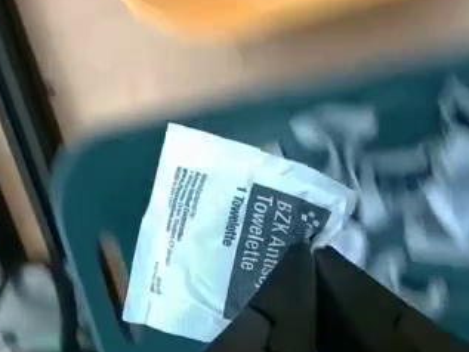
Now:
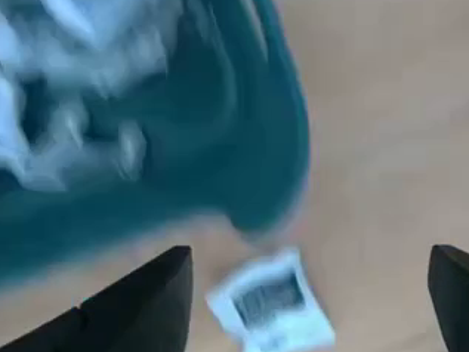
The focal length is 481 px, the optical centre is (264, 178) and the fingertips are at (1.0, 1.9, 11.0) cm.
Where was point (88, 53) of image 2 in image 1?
[449, 244]
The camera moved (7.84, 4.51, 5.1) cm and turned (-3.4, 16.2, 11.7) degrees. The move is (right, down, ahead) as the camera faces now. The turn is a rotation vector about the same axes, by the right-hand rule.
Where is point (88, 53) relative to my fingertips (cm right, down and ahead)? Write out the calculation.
Match in image 1: (449, 244)
Lens distortion: small
With the camera's turn undone = (449, 244) rotated by (3.4, -16.2, -11.7) degrees = (311, 189)
Parallax in x = 311 - 88 = 223 px
Pixels from centre = 311 - 264 = 47 px
Depth = (focal length * move right - pixels from centre * move ahead) / parallax = (481 * 7.84 - 47 * 5.1) / 223 = (3771.04 - 239.7) / 223 = 3531.34 / 223 = 15.8 cm
Right of the camera = (x - centre x) * depth / focal length = (88 - 264) * 15.8 / 481 = -5.8 cm
Down from the camera = (y - centre y) * depth / focal length = (53 - 178) * 15.8 / 481 = -4.1 cm
From the fingertips = (right, down, depth) - fingertips = (-5.8, -4.1, 15.8) - (1.0, 1.9, 11.0) = (-6.8, -6.0, 4.8) cm
Between the fingers? no
